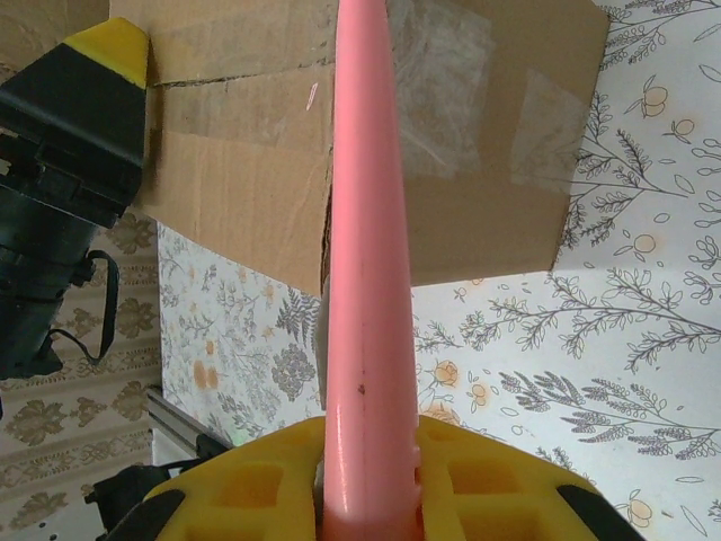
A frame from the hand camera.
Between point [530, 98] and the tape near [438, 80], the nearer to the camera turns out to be the tape near [438, 80].
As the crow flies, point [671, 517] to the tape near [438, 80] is 9.0 inches.
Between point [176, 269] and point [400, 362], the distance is 25.0 inches.
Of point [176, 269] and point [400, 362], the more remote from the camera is point [176, 269].
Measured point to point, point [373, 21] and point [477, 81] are 3.4 inches apart.
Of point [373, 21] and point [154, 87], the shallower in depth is point [373, 21].
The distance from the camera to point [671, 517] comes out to 8.2 inches.
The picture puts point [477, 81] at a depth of 6.5 inches.
